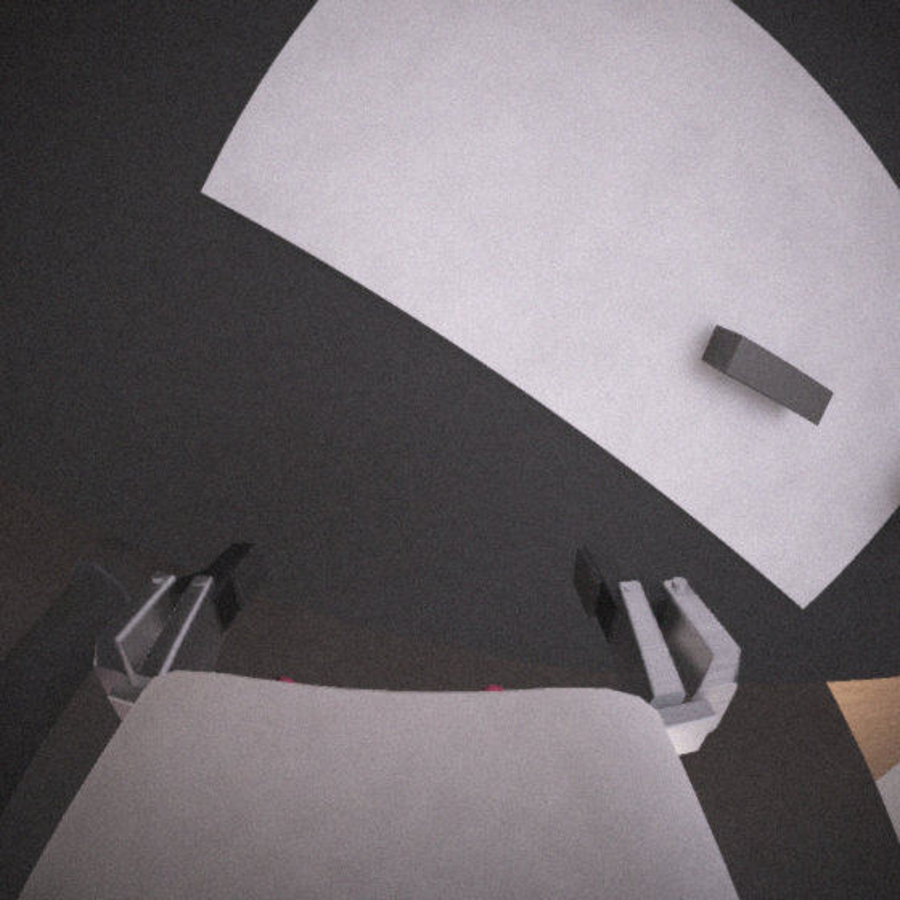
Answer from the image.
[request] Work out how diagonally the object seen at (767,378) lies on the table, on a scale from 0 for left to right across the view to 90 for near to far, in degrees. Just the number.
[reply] 18
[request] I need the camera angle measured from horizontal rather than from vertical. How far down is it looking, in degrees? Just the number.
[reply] 65
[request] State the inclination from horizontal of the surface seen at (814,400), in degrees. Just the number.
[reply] 0
